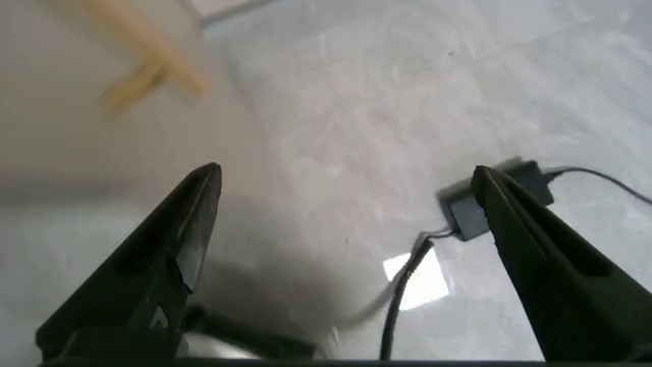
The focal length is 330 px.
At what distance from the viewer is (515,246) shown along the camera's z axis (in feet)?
0.302

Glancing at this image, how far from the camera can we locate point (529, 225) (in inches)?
3.52

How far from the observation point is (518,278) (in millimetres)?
91

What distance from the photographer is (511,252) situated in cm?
9.4

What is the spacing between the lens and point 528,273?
0.288 feet

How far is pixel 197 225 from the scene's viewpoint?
0.091 meters
